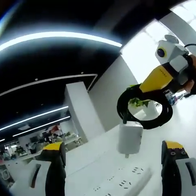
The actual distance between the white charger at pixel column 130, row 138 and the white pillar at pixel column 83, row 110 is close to 300 cm.
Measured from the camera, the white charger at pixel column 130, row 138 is 11 cm away.
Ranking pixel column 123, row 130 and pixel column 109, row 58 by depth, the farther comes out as pixel column 109, row 58.
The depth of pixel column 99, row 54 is 257 cm.
